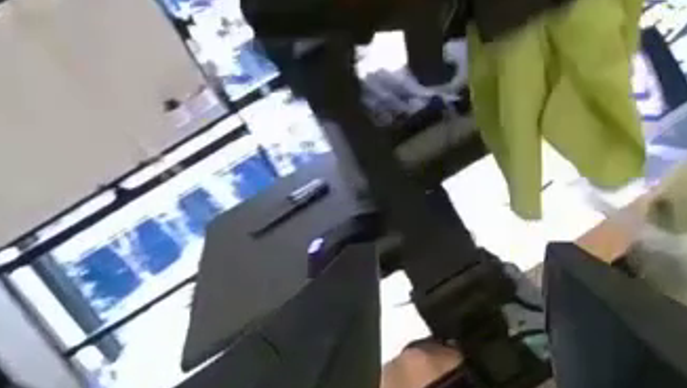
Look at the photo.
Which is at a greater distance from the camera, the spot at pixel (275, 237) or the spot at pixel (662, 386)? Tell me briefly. The spot at pixel (275, 237), by depth.
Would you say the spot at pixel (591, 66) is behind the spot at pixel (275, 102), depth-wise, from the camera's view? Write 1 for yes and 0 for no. 0
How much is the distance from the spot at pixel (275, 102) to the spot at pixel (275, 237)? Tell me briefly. That's roughly 220.6 centimetres.
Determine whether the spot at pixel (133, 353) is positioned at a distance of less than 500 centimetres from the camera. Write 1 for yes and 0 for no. 1
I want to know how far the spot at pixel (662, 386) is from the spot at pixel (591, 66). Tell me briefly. They're about 33.8 centimetres apart.
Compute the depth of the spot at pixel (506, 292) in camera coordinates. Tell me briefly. The camera is 60.9 centimetres from the spot at pixel (506, 292).
